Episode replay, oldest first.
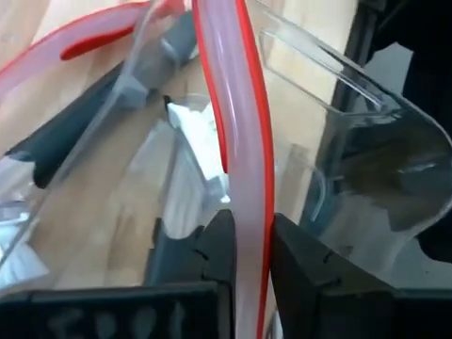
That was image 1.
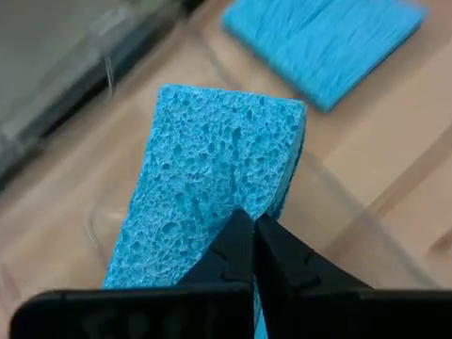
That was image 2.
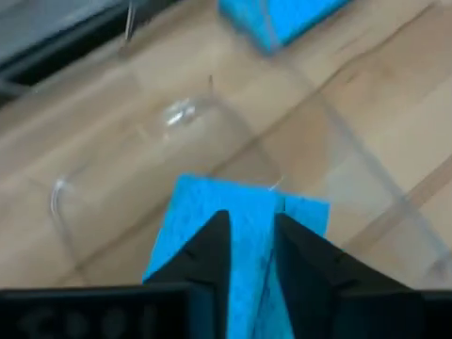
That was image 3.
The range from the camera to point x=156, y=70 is 11.1 inches.
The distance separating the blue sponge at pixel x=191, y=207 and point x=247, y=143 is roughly 3.6 inches.
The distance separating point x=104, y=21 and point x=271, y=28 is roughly 6.2 inches.
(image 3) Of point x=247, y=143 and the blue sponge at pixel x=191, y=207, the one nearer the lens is the blue sponge at pixel x=191, y=207.
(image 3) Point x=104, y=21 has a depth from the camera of 11.3 inches.
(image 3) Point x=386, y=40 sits 12.0 inches from the camera.
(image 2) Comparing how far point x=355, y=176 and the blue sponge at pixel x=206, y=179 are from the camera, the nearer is the blue sponge at pixel x=206, y=179.
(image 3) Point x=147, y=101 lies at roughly 10.8 inches from the camera.
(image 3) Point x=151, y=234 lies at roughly 9.4 inches from the camera.
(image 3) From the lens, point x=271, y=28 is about 11.2 inches away.
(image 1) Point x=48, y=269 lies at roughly 8.9 inches from the camera.
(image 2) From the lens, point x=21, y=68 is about 15.5 inches away.
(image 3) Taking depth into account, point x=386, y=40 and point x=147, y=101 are 9.6 inches apart.
